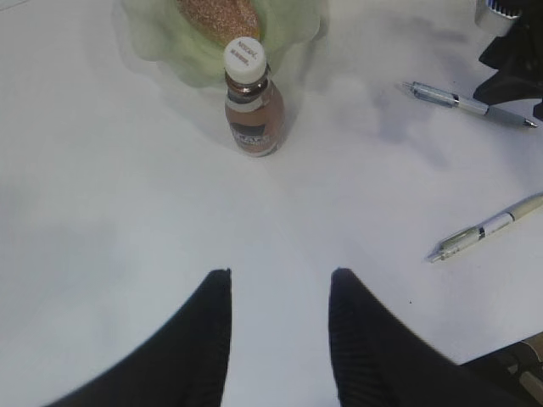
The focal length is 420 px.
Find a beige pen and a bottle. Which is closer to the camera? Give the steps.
Beige pen: at (467, 237), depth ≈ 42.3 cm
Bottle: at (253, 106), depth ≈ 35.7 cm
Depths: 35.7 < 42.3
Answer: bottle
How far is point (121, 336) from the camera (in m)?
0.43
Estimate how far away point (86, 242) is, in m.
0.45
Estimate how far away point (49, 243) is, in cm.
45.5
